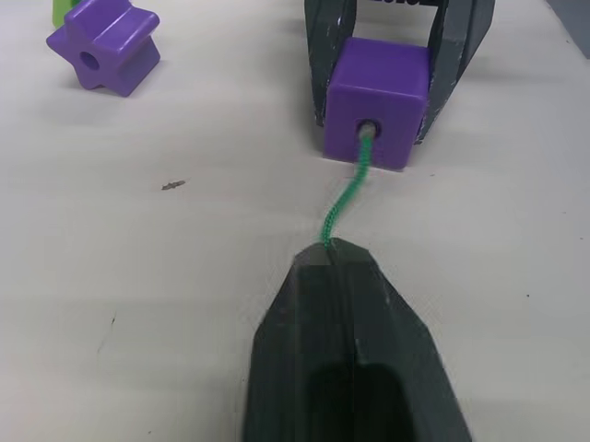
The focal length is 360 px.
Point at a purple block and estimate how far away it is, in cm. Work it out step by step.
Location: (380, 78)
Edges: (327, 97), (424, 110)
Size in the image = √((424 − 327)² + (110 − 97)²) = 98 px
True size ≈ 2.8 cm
Distance from the camera = focal length × true size ÷ size in the image = 360 × 2.8 ÷ 98 = 10.3 cm
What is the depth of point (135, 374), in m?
0.08
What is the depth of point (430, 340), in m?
0.07
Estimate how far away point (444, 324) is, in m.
0.09
